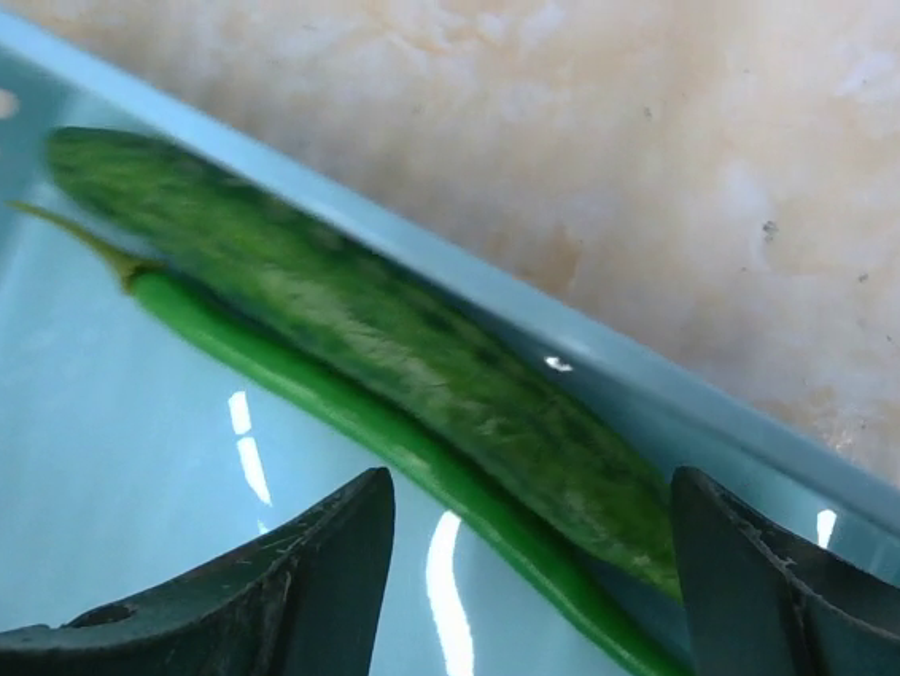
<question>Which side of the gripper, left or right, faces toward the slim green pod in the camera image?</question>
<answer>left</answer>
<question>In a sideways sweep starting at the far left edge of the camera view, does the gripper line up with the cucumber after or before its current spot?</question>
<answer>before</answer>
